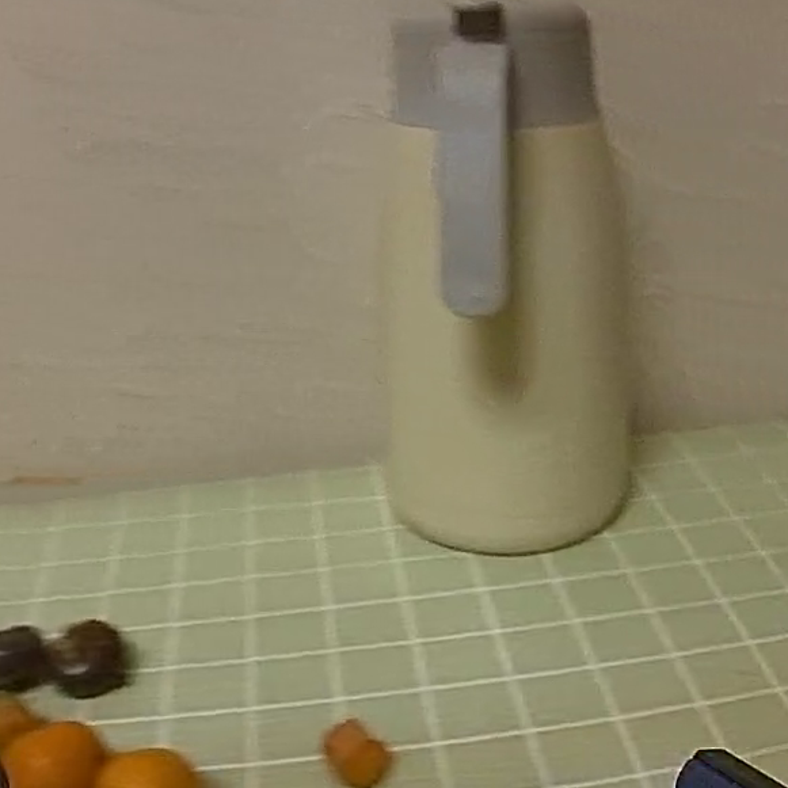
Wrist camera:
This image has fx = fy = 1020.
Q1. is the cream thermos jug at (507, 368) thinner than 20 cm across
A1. Yes

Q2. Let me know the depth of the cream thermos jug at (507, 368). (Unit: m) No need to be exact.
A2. Approximately 0.47 m.

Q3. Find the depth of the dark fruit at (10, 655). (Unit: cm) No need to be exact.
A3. 44 cm or so.

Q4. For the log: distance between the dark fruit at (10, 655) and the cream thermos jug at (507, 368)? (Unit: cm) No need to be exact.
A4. It's about 26 cm.

